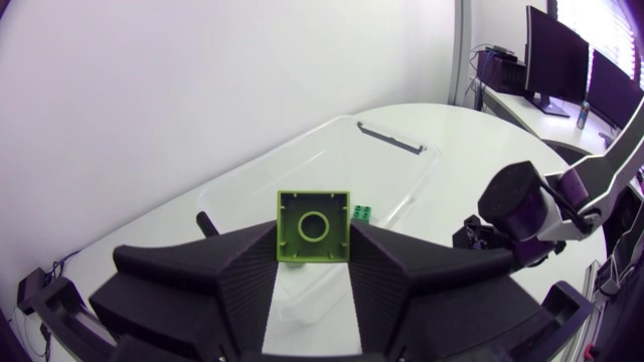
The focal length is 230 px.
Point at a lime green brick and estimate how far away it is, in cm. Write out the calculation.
Position in the image: (313, 226)
Edge pixels: (313, 191), (313, 262)
Span in the image = 262 - 191 = 71 px
Actual span ≈ 3.2 cm
Depth = focal length · actual span / span in the image = 230 · 3.2 / 71 = 10.4 cm
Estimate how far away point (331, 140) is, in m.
0.37
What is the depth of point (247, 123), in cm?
57.6
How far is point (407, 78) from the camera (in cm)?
90.6
